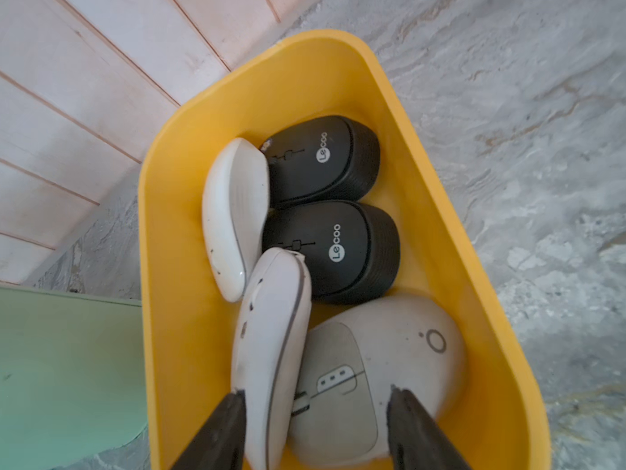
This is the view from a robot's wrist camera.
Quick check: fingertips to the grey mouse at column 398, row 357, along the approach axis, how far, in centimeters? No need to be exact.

3 cm

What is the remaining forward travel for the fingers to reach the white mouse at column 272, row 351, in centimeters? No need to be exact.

3 cm

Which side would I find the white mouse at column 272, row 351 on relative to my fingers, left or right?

Left

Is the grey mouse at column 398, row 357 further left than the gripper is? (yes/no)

No

